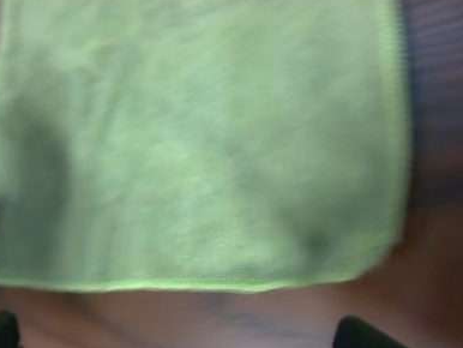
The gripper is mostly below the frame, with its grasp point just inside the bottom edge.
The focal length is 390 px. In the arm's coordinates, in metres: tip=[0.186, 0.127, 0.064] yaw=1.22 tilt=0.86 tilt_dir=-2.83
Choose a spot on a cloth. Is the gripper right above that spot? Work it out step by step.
Cloth: pixel (190, 162)
Going straight down, the gripper lands at: (285, 321)
Offset right in the picture ≈ -0.044 m
Offset up in the picture ≈ 0.073 m
Picture right, in the arm's axes = (cos(yaw), sin(yaw)) = (cos(1.22), sin(1.22)) = (0.344, 0.939)
Picture up, in the arm's axes = (-sin(yaw), cos(yaw)) = (-0.939, 0.344)
Move = offset right × picture right + offset up × picture up = -0.044 × (0.344, 0.939) + 0.073 × (-0.939, 0.344) = (-0.084, -0.016) m
Target = tip + move = (0.186, 0.127) + (-0.084, -0.016) = (0.102, 0.111) m
Distance to move = √((-0.084)² + (-0.016)²) = 0.086 m
Lined up (within 0.02 m)? 0.086 ≥ 0.02, so no
